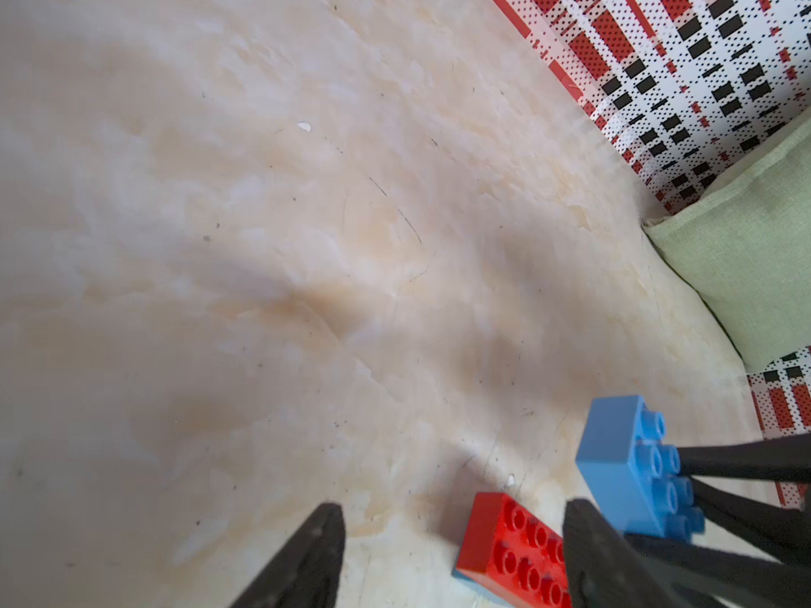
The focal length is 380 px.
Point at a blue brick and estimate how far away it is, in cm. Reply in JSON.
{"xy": [629, 465], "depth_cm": 12.8}
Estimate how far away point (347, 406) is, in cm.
17.5
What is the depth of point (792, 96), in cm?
51.3
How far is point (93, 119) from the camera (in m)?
0.142
